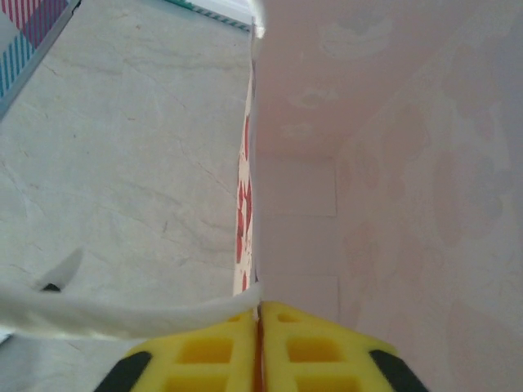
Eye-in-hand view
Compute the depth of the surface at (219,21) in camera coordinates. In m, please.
0.418
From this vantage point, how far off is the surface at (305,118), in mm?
300
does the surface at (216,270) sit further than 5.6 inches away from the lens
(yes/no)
yes
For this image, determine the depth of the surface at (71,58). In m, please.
0.388
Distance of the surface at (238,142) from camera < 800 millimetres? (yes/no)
yes
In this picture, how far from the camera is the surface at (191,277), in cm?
33.1
